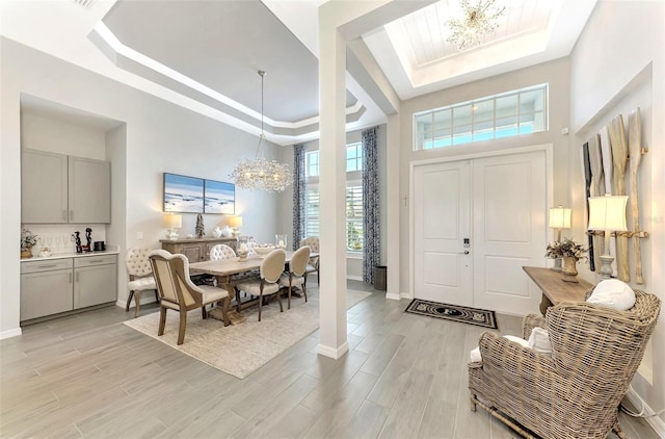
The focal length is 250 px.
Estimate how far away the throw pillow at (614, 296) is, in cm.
144.2
